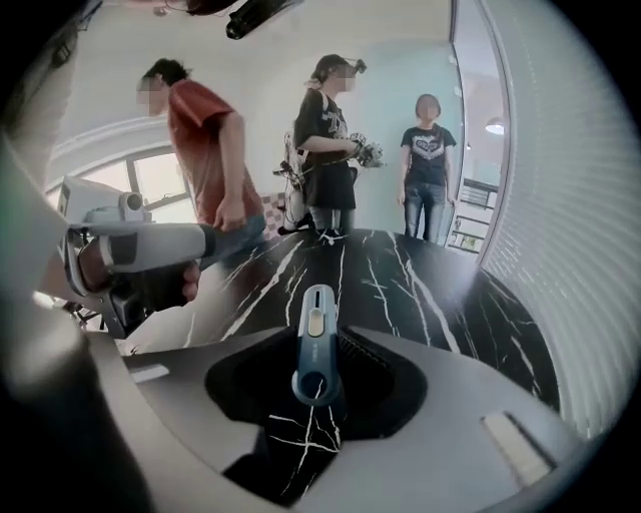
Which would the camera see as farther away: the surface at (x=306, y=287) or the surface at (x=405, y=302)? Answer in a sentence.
For the surface at (x=306, y=287) versus the surface at (x=405, y=302), the deeper object is the surface at (x=306, y=287).
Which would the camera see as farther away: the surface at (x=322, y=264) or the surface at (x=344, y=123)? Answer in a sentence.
For the surface at (x=322, y=264) versus the surface at (x=344, y=123), the deeper object is the surface at (x=344, y=123).
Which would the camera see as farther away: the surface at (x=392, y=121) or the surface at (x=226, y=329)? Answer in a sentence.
For the surface at (x=392, y=121) versus the surface at (x=226, y=329), the deeper object is the surface at (x=392, y=121).
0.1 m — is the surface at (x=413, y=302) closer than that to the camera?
Nope
